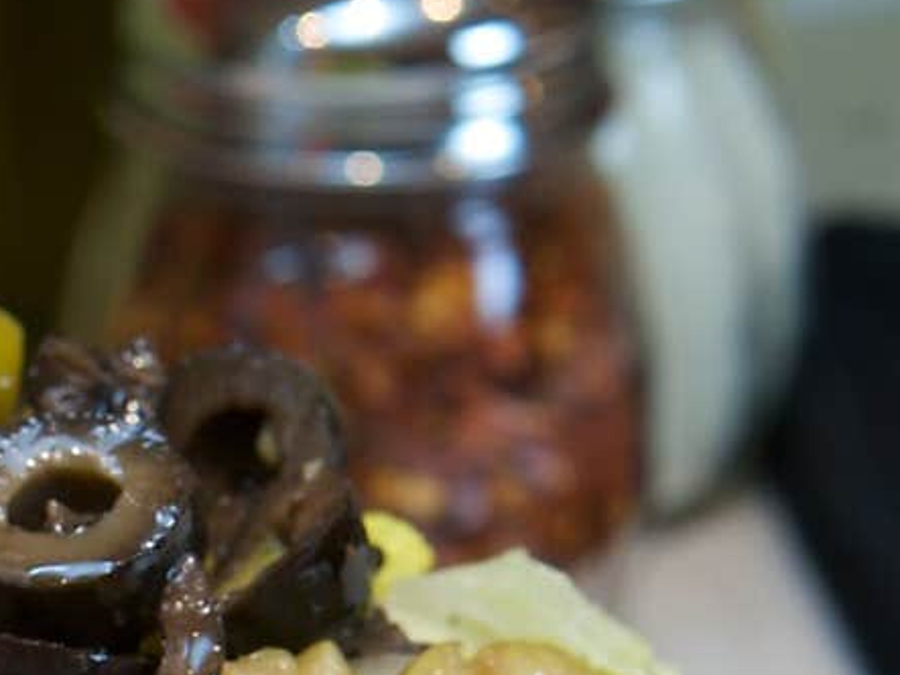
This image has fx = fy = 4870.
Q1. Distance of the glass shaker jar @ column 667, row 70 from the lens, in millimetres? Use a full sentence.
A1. The depth of the glass shaker jar @ column 667, row 70 is 700 mm.

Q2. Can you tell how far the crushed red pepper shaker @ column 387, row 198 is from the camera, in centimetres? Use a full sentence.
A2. The z-distance from the camera to the crushed red pepper shaker @ column 387, row 198 is 62.0 cm.

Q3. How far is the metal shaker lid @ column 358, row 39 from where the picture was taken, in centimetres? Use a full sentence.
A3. Along the camera's viewing axis, the metal shaker lid @ column 358, row 39 is 61.4 cm out.

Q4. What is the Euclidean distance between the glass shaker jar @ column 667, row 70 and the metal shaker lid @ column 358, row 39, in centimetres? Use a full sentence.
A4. In the real scene, the glass shaker jar @ column 667, row 70 and the metal shaker lid @ column 358, row 39 are separated by 10.0 cm, point to point.

